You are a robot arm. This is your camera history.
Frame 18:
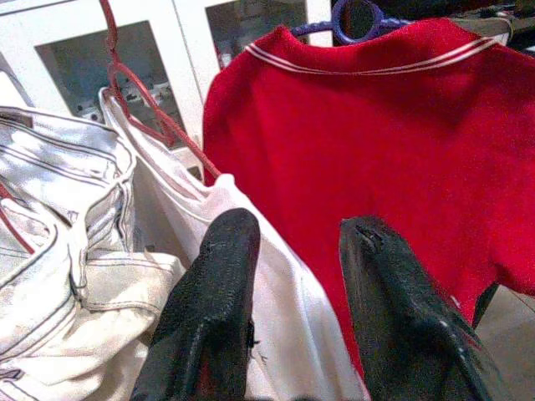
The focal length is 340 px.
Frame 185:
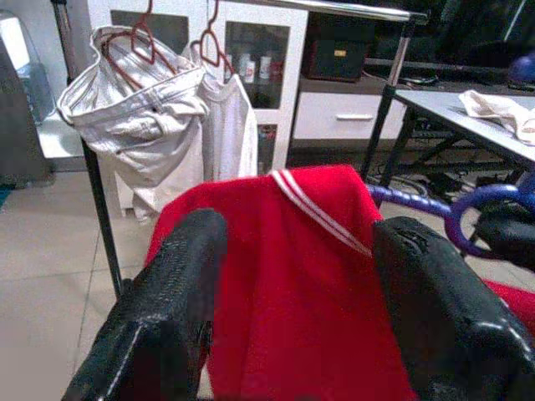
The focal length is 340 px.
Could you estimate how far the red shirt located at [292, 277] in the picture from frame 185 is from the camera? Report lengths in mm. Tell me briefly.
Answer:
Maybe 212 millimetres.
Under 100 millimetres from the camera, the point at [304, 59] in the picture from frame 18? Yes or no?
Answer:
no
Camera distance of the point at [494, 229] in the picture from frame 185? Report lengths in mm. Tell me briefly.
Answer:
Approximately 157 millimetres.
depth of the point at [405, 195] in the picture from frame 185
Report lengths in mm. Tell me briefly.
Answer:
About 171 millimetres from the camera.
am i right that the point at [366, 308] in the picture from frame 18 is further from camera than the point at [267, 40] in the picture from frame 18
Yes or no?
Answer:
no
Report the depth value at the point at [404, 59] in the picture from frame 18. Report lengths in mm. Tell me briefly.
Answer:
Maybe 271 millimetres.
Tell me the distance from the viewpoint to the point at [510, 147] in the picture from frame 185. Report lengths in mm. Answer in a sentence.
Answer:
I'd estimate 674 millimetres.
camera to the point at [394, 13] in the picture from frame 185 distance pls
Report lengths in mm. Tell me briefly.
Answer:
About 744 millimetres from the camera.
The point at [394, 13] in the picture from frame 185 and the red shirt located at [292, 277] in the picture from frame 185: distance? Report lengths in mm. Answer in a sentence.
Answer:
I get 748 millimetres.
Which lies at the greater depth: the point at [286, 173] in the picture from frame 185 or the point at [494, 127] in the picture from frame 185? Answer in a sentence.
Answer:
That would be the point at [494, 127] in the picture from frame 185.
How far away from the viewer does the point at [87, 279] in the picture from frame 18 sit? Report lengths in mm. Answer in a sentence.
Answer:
It's roughly 189 millimetres from the lens.
